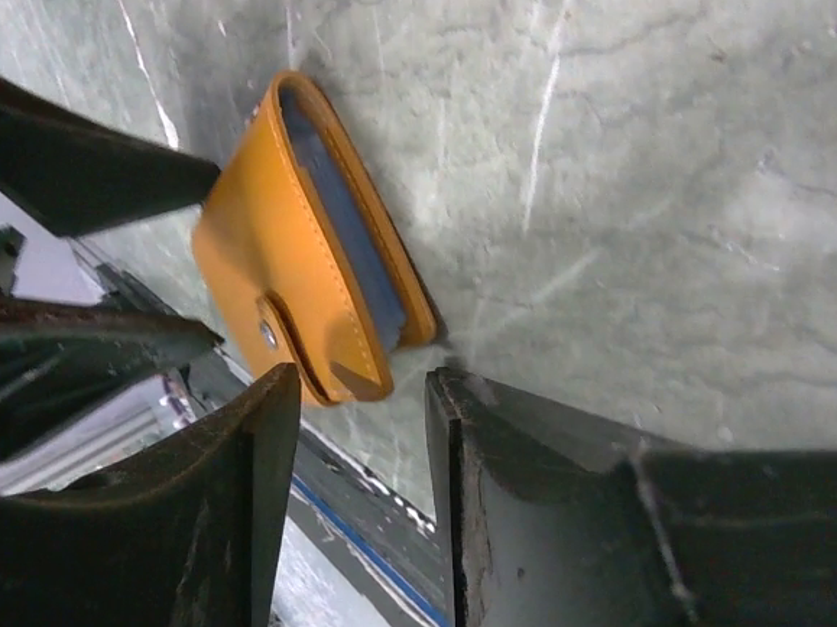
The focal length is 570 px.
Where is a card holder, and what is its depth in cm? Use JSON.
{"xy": [302, 259], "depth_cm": 14.4}
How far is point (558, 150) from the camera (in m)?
0.092
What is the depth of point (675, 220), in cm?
8.2
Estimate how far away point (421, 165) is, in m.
0.120
